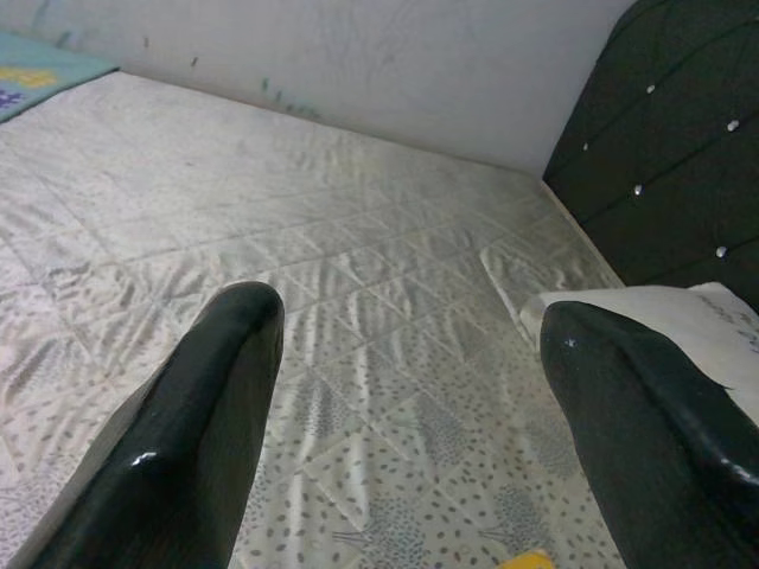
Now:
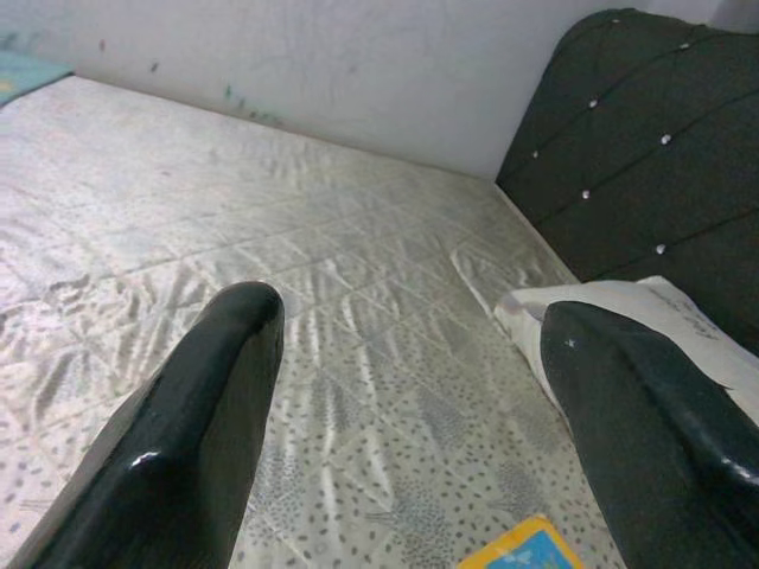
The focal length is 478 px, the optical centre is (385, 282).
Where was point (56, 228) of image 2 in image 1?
[69, 215]
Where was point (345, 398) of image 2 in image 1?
[333, 402]
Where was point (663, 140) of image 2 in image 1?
[729, 127]
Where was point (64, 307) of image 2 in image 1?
[59, 293]
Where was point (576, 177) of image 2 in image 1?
[629, 171]
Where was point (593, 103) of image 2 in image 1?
[651, 88]
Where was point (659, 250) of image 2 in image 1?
[720, 253]
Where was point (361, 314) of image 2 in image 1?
[367, 312]
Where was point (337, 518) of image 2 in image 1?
[299, 534]
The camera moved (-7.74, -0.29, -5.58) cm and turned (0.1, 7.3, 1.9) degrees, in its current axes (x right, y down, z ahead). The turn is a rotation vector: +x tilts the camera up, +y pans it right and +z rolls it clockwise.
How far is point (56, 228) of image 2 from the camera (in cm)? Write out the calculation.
Same point in image 1: (69, 215)
Lens distortion: small
Corrected for the turn = (69, 215) rotated by (-0.1, -7.3, -1.9) degrees = (-29, 222)
Disparity in x = -29 - 56 = -85 px
Pixels from centre = -29 - 385 = -414 px
Depth = (focal length × move right - pixels from centre × move ahead) / disparity = (478 × (-7.74) - (-414) × (-5.58)) / (-85) = (-3699.72 - 2310.12) / (-85) = -6009.84 / (-85) = 70.7 cm
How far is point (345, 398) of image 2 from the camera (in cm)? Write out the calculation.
Same point in image 1: (333, 402)
Lens distortion: small
Corrected for the turn = (333, 402) rotated by (-0.1, -7.3, -1.9) degrees = (274, 408)
Disparity in x = 274 - 345 = -71 px
Pixels from centre = 274 - 385 = -111 px
Depth = (focal length × move right - pixels from centre × move ahead) / disparity = (478 × (-7.74) - (-111) × (-5.58)) / (-71) = (-3699.72 - 619.38) / (-71) = -4319.1 / (-71) = 60.8 cm
